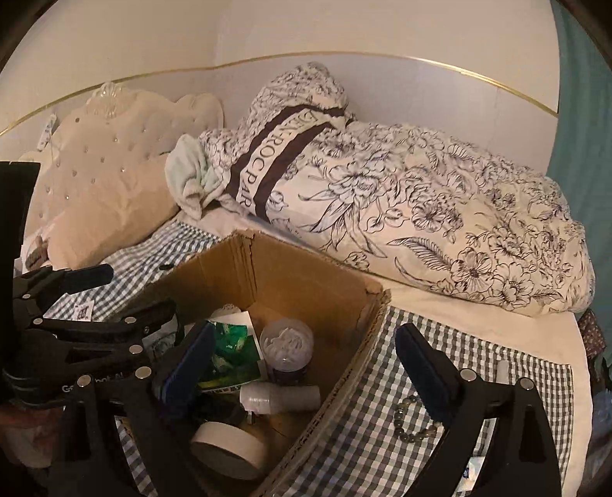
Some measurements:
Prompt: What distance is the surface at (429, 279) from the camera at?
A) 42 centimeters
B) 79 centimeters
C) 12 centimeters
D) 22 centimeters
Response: A

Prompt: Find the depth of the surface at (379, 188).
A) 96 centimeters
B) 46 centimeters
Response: B

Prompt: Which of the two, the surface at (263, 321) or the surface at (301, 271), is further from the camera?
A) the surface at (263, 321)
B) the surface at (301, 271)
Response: A

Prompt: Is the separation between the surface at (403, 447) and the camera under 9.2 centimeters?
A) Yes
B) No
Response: B

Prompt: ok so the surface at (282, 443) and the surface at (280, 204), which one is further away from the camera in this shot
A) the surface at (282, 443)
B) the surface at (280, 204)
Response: B

